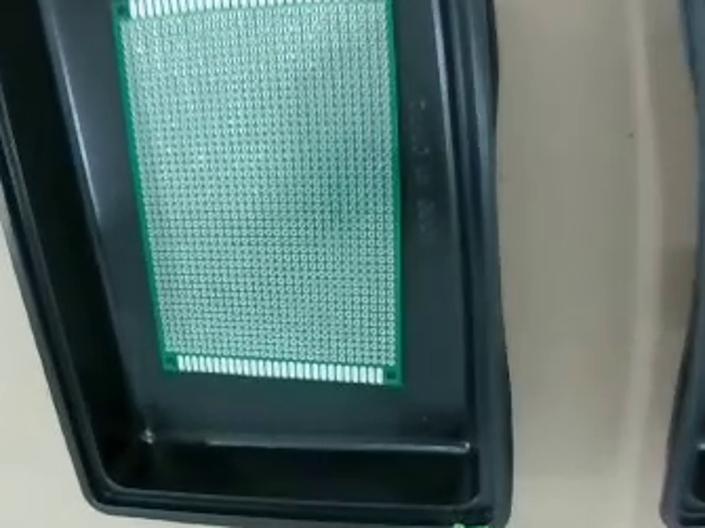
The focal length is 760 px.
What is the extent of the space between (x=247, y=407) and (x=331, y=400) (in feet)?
0.10

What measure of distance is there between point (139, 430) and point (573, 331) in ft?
0.49

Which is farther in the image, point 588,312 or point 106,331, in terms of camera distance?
point 106,331

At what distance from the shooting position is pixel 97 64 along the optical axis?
21.3 centimetres

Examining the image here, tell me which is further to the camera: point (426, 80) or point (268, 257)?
point (268, 257)

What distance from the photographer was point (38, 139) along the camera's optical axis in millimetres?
206

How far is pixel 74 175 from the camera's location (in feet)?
0.73

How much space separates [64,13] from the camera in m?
0.21

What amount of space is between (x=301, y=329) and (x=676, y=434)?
4.52 inches

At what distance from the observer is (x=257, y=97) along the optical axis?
0.21 metres

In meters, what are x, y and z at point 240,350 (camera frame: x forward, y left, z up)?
(0.239, 0.035, -0.027)

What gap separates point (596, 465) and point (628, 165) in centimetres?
9.7

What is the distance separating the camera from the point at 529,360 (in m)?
0.22

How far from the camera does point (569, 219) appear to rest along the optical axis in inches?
8.16

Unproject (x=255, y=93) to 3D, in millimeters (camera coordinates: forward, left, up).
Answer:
(210, 26, 48)

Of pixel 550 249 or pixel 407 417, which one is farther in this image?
pixel 407 417

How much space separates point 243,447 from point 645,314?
0.14 metres

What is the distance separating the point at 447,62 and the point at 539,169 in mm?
38

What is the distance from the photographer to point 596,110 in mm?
196

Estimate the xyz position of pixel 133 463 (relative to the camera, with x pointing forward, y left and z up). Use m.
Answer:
(0.244, 0.074, -0.067)

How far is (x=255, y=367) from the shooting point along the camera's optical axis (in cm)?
24.0
